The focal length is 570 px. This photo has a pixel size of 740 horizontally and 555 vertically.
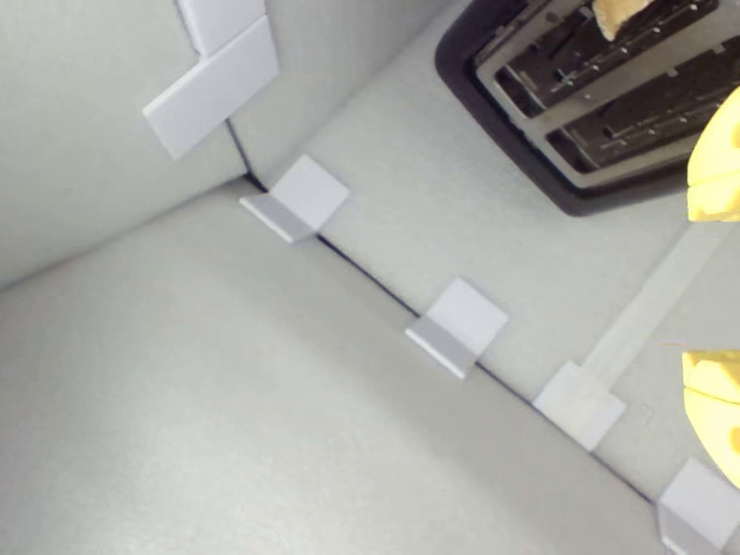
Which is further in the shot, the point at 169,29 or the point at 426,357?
the point at 426,357

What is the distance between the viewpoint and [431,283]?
0.626 meters

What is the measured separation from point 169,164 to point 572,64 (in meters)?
0.372

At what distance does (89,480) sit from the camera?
0.343 metres

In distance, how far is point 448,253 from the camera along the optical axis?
638 mm

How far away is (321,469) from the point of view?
1.324 feet

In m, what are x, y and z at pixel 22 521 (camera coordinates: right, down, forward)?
(-0.190, 0.134, 0.315)

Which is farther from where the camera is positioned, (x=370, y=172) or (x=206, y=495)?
(x=370, y=172)

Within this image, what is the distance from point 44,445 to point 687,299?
59.5cm

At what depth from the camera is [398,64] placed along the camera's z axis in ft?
2.357

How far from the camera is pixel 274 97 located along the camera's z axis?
1.876 feet

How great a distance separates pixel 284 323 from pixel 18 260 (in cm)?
20.5

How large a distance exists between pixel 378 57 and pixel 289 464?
0.490 m

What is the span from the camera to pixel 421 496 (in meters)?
0.417

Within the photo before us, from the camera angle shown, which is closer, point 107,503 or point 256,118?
point 107,503

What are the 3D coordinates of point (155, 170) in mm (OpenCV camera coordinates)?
(-182, -91, 494)

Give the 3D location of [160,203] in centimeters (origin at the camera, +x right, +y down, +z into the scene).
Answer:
(-19.2, -6.7, 53.2)

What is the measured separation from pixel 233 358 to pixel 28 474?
0.508 ft

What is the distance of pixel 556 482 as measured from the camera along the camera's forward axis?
1.603 ft

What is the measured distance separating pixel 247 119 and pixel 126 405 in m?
0.299

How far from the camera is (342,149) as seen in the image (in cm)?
68.1
